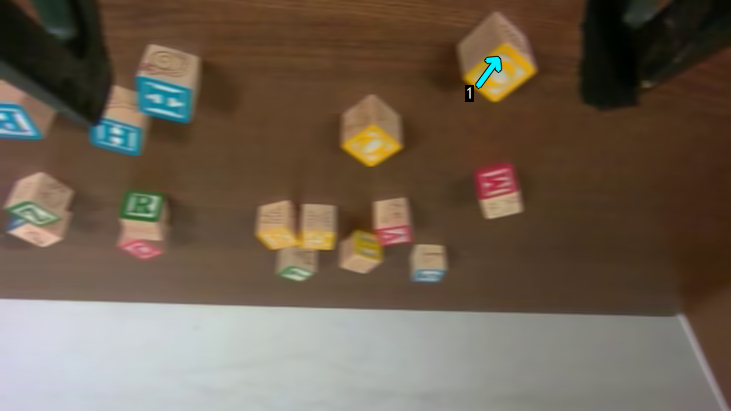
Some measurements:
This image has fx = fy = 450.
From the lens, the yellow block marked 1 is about 25.2 centimetres away.
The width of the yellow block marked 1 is 4.3 centimetres.
